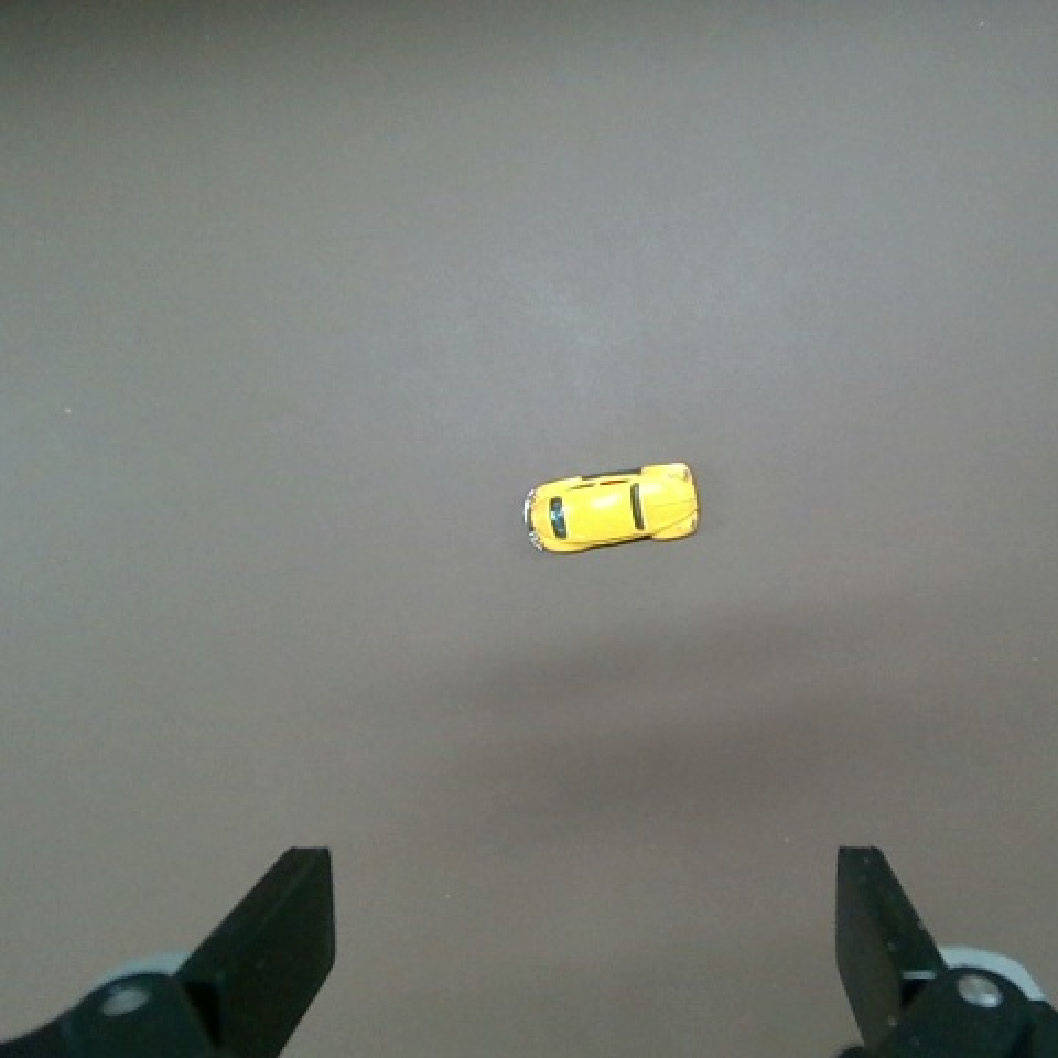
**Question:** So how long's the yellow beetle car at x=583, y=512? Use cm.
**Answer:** about 10.9 centimeters

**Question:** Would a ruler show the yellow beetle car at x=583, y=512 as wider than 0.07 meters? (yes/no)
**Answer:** no

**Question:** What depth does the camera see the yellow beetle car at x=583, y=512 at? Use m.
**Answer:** about 0.535 meters

